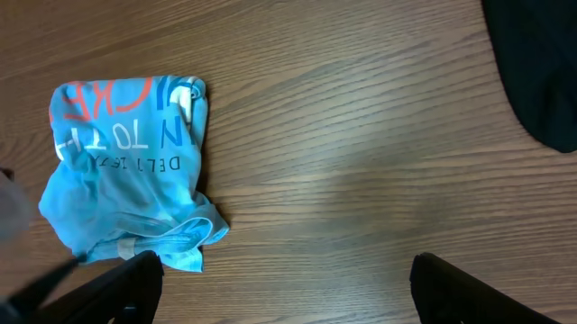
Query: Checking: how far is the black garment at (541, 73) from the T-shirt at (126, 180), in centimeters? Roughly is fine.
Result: 44
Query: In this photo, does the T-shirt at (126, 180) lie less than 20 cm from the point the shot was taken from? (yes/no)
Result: No.
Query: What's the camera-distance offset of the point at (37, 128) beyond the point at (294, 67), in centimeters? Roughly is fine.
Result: 9
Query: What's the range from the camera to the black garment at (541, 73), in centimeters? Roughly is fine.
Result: 27
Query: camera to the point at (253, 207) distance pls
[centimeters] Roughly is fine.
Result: 35
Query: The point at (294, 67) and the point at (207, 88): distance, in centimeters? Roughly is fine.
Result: 11
